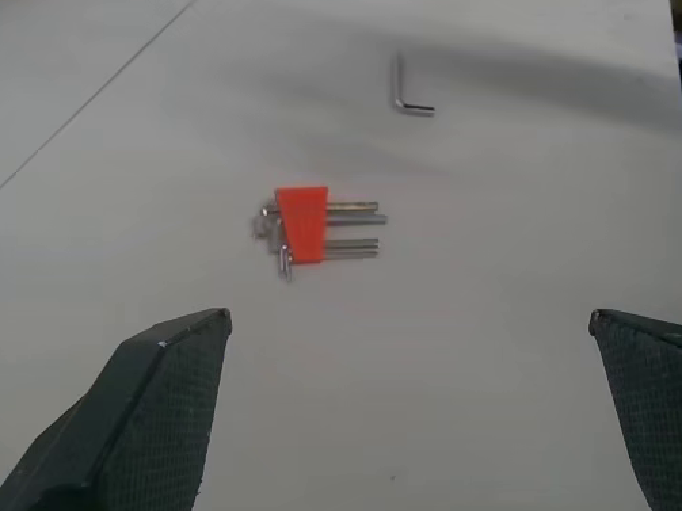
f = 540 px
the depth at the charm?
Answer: The camera can't see the charm from here.
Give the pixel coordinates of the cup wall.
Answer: No cup wall in view, so I can't say.
